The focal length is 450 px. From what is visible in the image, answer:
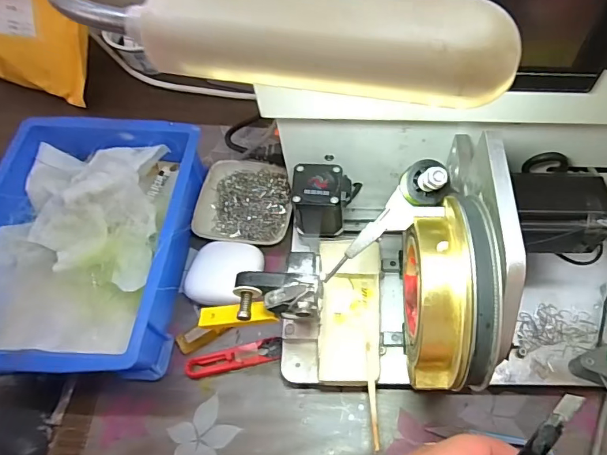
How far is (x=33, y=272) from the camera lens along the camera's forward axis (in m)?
0.45

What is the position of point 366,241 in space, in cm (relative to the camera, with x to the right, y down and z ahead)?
(4.1, 0.9, 27.8)

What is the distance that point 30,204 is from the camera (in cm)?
48.3

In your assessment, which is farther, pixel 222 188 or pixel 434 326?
pixel 222 188

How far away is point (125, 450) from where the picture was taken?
1.309 ft

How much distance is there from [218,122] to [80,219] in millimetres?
182

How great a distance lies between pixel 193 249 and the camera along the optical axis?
48.1 centimetres

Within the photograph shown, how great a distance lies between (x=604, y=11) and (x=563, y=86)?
5.1 centimetres

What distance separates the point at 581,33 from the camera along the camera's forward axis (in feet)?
0.70

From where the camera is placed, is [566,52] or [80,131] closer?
[566,52]

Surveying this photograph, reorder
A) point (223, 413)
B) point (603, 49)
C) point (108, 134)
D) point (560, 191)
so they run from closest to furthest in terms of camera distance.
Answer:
point (603, 49)
point (560, 191)
point (223, 413)
point (108, 134)

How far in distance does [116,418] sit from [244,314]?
0.636 ft

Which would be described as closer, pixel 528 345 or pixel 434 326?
pixel 434 326

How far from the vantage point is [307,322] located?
0.40 metres

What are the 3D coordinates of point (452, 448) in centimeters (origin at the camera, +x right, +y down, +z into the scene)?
(8.4, 12.4, 23.9)

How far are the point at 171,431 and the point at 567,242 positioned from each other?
0.37 m

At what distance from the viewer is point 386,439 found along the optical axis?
14.65 inches

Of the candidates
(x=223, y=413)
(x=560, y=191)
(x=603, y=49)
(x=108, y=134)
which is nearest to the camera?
(x=603, y=49)

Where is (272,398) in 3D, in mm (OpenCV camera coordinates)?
(-25, 152, 401)

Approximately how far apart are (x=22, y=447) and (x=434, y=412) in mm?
344

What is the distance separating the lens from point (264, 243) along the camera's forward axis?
46.3 centimetres

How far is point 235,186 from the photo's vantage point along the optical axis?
499mm

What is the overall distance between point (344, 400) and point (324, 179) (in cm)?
19.6
